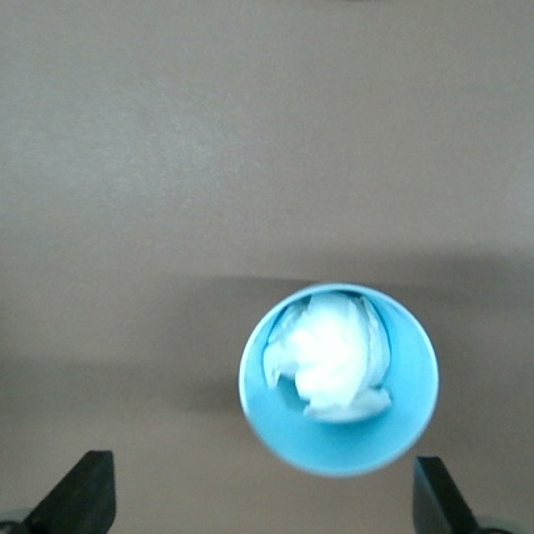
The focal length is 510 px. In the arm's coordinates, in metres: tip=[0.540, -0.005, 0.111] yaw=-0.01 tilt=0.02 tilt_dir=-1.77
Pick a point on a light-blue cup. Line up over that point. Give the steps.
Light-blue cup: pixel (321, 448)
Where the gripper would land: (273, 424)
Gap right in the image: about 0.020 m
Gap up in the image: about -0.011 m
Image right, in the arm's axes = (cos(yaw), sin(yaw)) = (cos(-0.01), sin(-0.01)) = (1.000, -0.010)
Image up, in the arm's axes = (-sin(yaw), cos(yaw)) = (0.010, 1.000)
Move = gap right * image right + gap up * image up = 0.020 * (1.000, -0.010) + (-0.011) * (0.010, 1.000) = (0.020, -0.011) m
Goal = tip + move = (0.540, -0.005) + (0.020, -0.011) = (0.560, -0.016) m
Length of the move = sqrt(0.020^2 + (-0.011)^2) = 0.023 m
Already lined up (within 0.02 m)? 0.023 >= 0.02, so no
